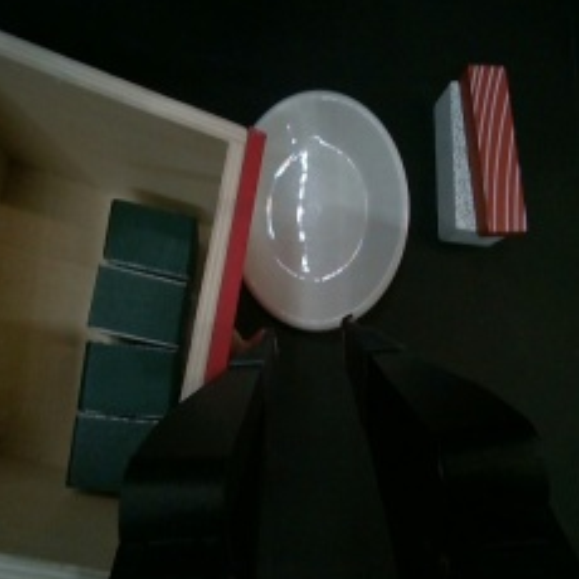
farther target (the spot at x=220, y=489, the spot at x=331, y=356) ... the spot at x=331, y=356
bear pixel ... not in this picture
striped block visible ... yes
